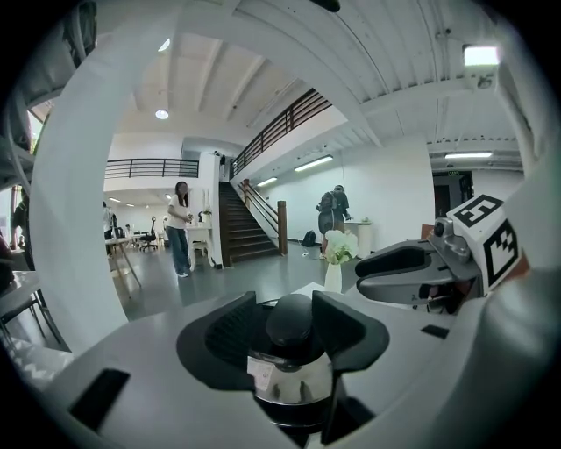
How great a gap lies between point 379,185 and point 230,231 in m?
3.66

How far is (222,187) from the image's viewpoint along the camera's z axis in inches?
211.21

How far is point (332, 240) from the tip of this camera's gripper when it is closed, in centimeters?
40.4

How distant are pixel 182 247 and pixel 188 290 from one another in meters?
0.83

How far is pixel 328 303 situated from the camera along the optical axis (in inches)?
3.06

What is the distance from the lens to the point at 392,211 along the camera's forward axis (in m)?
2.28

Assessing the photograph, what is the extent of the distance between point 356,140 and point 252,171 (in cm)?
311.8

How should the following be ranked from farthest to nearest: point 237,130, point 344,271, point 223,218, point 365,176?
point 237,130
point 365,176
point 223,218
point 344,271

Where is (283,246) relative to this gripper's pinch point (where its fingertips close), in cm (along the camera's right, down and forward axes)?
(1.1, 43.4, 305.5)

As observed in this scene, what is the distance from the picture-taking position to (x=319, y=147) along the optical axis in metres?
2.96

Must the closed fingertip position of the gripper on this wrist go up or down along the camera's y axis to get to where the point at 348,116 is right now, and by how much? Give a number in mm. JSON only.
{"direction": "up", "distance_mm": 1707}

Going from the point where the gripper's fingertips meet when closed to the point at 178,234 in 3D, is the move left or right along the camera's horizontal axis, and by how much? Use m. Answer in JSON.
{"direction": "left", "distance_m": 1.767}

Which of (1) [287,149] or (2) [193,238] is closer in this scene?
(2) [193,238]

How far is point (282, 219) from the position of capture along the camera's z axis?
3.10m

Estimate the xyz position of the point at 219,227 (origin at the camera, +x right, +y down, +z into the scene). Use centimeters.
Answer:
(-114.1, 1.5, 225.9)

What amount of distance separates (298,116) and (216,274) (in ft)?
12.49

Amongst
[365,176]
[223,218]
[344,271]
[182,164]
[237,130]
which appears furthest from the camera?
[237,130]

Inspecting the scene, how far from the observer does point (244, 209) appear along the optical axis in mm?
4412

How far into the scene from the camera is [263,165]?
358.4 centimetres

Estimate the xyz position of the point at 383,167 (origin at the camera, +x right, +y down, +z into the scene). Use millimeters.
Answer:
(2180, -1296, 2322)

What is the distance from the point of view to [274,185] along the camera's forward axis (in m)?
5.24

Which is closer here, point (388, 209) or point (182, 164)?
point (388, 209)

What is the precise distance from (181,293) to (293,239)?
12.117ft

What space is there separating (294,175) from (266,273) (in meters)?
3.44

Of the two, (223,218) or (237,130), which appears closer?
(223,218)

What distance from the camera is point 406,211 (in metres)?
2.06

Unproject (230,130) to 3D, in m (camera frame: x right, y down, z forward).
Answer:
(-2.618, -4.807, 5.476)
